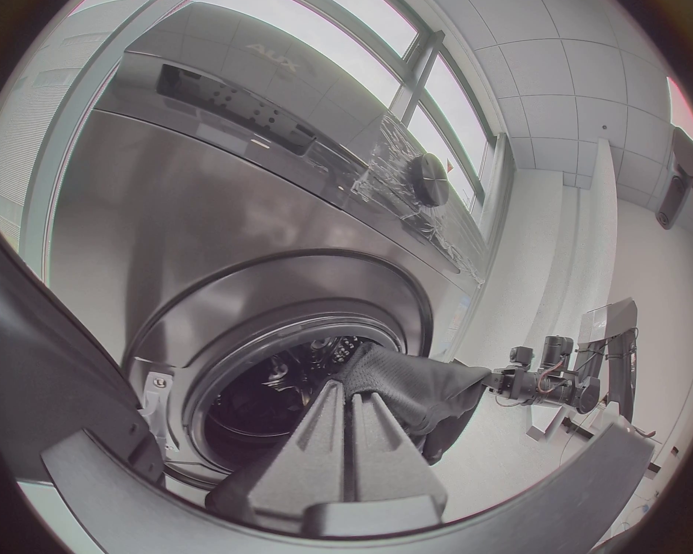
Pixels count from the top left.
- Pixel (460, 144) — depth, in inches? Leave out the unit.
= 52.6
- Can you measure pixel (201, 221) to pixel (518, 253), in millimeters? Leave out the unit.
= 2640
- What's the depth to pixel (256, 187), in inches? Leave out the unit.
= 4.3
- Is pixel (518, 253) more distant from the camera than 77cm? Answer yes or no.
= yes
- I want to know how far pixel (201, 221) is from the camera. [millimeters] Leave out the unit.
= 99
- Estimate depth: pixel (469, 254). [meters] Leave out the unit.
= 0.286
